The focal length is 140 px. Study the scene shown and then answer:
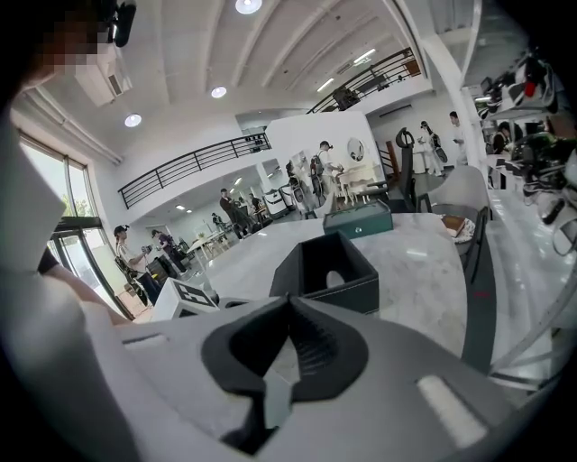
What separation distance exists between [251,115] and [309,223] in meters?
7.434

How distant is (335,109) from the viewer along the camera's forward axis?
4106 millimetres

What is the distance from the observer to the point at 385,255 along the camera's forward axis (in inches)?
12.52

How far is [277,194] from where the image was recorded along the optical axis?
5.143 meters

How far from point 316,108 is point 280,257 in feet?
23.657

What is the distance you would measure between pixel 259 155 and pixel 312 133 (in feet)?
8.573

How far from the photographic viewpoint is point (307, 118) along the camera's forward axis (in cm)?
350.7

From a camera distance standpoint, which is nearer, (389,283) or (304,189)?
(389,283)

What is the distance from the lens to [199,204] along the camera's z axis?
18.146 ft

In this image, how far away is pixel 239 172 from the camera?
5.271 m

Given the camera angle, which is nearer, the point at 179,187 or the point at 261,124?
the point at 179,187

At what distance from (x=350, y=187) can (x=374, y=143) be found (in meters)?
1.224

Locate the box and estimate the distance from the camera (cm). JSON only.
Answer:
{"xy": [330, 272], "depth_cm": 38.9}

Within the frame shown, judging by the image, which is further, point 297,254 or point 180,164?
point 180,164

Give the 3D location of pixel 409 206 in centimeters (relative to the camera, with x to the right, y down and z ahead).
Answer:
(103.8, -19.4, 92.0)

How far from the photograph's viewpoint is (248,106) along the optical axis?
5.011m

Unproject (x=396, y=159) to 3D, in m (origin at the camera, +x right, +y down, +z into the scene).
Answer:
(3.506, -2.254, 3.419)

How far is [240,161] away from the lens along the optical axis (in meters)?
4.999
